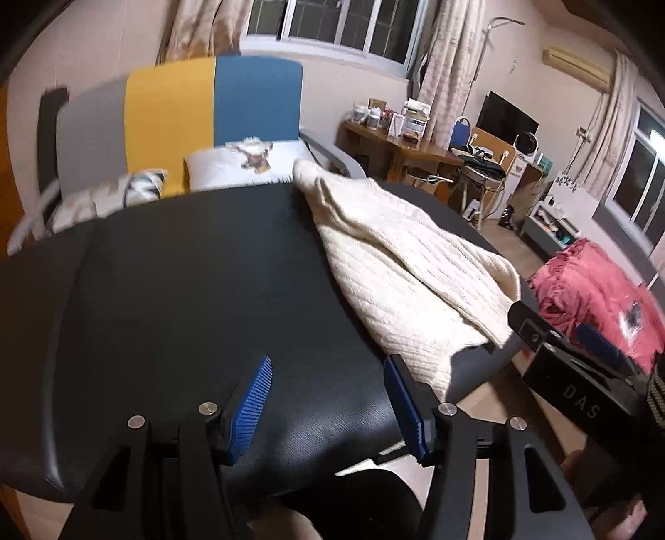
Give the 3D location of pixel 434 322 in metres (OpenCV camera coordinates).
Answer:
(0.133, 0.043, 0.302)

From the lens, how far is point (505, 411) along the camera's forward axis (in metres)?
0.755

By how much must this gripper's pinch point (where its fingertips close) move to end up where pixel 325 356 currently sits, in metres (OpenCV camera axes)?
(-0.004, 0.040, 0.147)

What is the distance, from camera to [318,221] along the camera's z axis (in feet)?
1.427

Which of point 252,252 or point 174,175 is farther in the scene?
point 174,175

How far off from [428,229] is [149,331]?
445mm

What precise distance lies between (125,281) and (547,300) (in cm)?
109.9

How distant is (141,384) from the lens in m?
0.207

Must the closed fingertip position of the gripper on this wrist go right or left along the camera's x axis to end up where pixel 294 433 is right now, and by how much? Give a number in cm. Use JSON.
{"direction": "left", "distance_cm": 3.3}

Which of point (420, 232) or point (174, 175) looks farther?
point (174, 175)

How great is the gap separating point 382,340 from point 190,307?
0.240 meters

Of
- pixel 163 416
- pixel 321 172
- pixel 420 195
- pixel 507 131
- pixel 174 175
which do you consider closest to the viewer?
pixel 163 416

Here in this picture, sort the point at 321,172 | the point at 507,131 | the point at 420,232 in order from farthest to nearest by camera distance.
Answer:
the point at 507,131, the point at 321,172, the point at 420,232

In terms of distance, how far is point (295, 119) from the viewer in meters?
0.949

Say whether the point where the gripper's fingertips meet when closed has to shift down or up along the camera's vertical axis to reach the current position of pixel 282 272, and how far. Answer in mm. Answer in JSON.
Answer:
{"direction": "up", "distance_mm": 59}

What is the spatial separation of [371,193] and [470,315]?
350 mm

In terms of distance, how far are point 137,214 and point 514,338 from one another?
76.1 cm

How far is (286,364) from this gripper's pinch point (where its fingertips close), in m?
0.149

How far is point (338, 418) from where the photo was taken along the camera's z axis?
23.0 centimetres

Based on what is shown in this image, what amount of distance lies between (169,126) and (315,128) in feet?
2.778

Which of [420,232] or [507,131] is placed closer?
[420,232]

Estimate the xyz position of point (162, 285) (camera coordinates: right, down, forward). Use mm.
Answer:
(-234, -4, 304)

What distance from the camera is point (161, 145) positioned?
0.737 m

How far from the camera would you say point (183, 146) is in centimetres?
78.7

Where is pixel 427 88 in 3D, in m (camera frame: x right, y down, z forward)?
(0.639, -1.306, 1.183)

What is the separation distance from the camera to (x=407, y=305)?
311 millimetres

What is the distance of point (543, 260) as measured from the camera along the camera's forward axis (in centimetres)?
185.6
